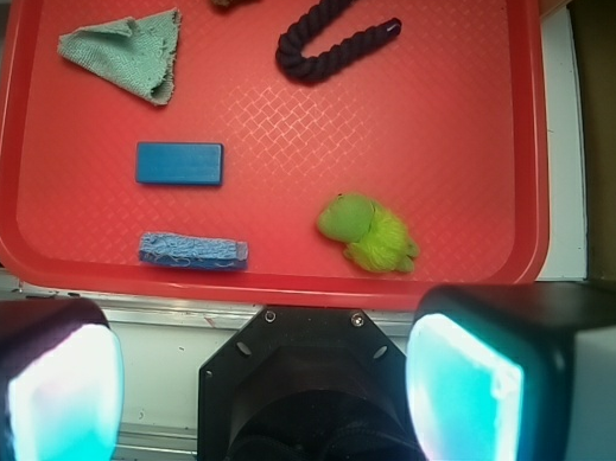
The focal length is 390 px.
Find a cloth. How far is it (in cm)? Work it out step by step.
Location: (129, 49)
Edge pixels: (58, 46), (174, 58)
Apparent size = √((174 - 58)² + (58 - 46)²) = 117 px
Physical size ≈ 9.0 cm
Distance from the camera = focal length × physical size / apparent size = 390 × 9.0 / 117 = 30.0 cm
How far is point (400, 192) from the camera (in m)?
0.284
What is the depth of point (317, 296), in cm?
26.7
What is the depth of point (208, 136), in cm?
29.3
